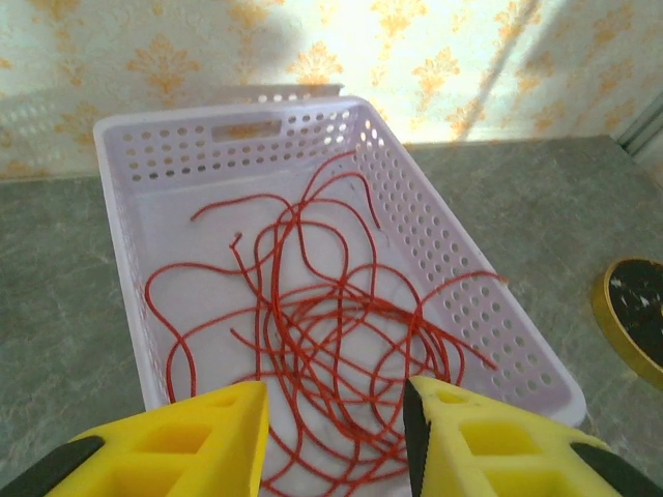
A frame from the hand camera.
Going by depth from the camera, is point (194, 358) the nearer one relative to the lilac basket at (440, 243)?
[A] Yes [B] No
A
